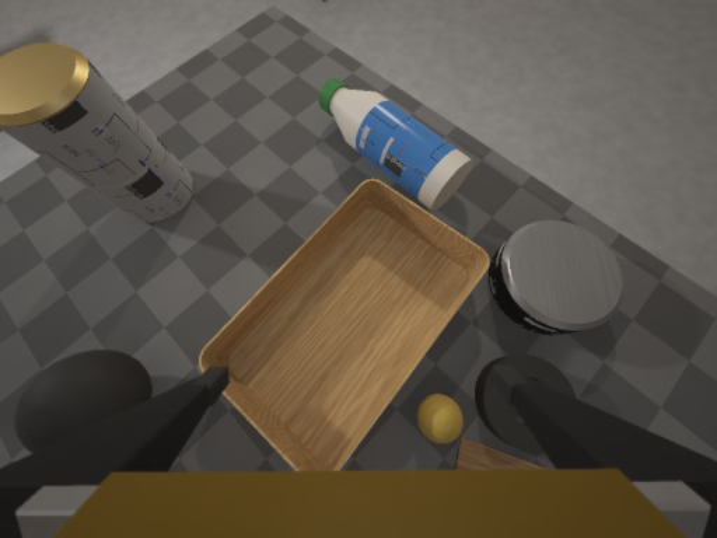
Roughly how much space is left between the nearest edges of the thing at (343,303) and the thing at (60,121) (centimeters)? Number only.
13.1
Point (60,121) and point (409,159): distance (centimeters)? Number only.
22.5
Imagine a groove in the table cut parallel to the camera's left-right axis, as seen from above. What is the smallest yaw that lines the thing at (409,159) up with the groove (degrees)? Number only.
46
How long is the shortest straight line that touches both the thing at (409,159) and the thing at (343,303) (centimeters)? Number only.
1.7
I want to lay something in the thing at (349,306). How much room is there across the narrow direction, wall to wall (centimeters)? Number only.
11.1
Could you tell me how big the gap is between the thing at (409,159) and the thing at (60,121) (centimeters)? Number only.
14.2
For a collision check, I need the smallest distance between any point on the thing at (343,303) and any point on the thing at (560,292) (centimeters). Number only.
1.3
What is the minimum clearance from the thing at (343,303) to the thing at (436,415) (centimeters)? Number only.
1.9
